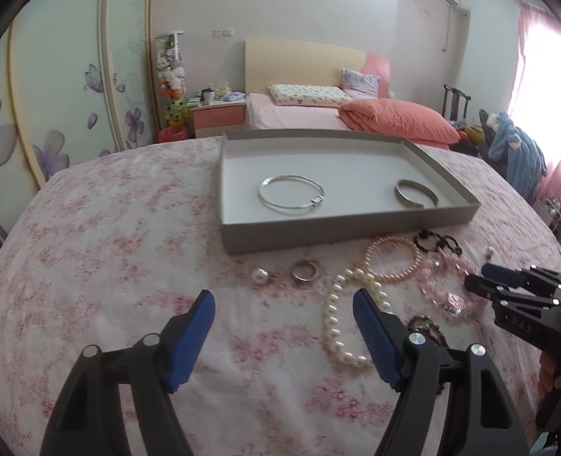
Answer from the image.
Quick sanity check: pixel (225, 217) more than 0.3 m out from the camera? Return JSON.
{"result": false}
